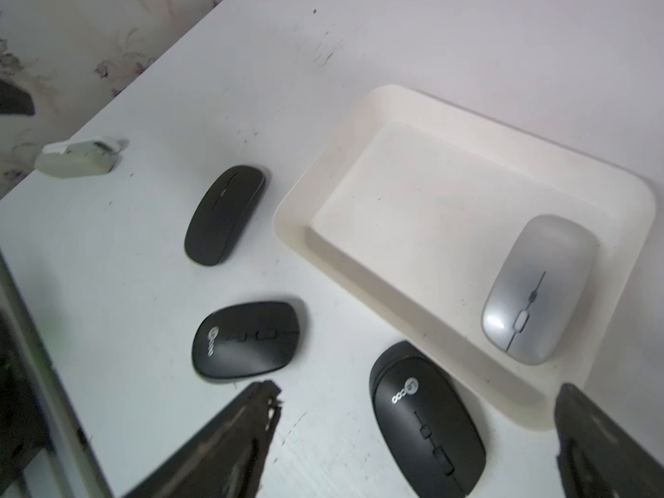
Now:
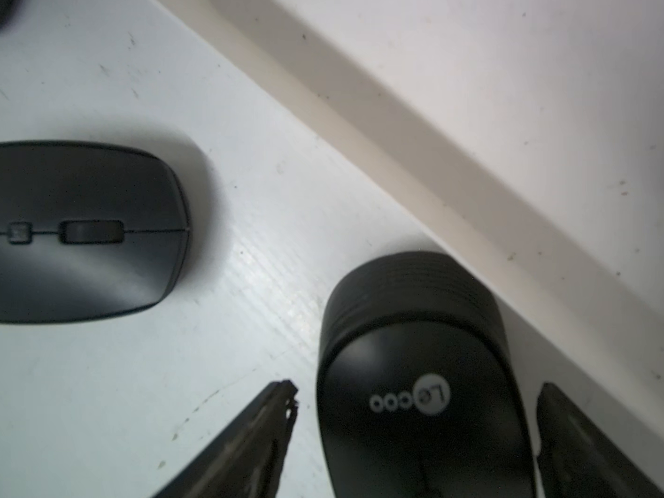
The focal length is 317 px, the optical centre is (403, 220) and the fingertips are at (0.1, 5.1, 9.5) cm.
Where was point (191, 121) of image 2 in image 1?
[300, 289]
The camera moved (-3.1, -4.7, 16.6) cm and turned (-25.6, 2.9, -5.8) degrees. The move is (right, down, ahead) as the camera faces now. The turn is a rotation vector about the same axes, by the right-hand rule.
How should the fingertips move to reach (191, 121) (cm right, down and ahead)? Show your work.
In image 1: (300, 289)
Lens distortion: small
With the camera's turn undone = (300, 289) rotated by (25.6, -2.9, 5.8) degrees = (281, 133)
Disparity in x = 281 − 191 = 90 px
Pixels from centre = 281 − 403 = -122 px
Depth = (focal length × move right − pixels from centre × move ahead) ÷ disparity = (317 × (-3.1) − (-122) × 16.6) ÷ 90 = (-982.7 − (-2025.2)) ÷ 90 = 1042.5 ÷ 90 = 11.6 cm
Right of the camera ≈ -7.8 cm
Down from the camera ≈ -3.4 cm
From the fingertips = (right, down, depth) − fingertips = (-7.8, -3.4, 11.6) − (0.1, 5.1, 9.5) = (-7.9, -8.5, 2.1) cm
Between the fingers? no
